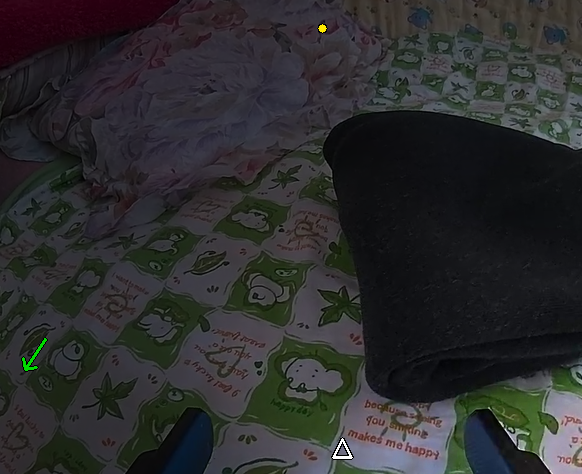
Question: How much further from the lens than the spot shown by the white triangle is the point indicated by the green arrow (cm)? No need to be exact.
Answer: 5 cm

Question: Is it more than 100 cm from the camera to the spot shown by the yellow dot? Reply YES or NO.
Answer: NO

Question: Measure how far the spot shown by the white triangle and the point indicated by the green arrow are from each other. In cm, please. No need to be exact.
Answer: 17 cm

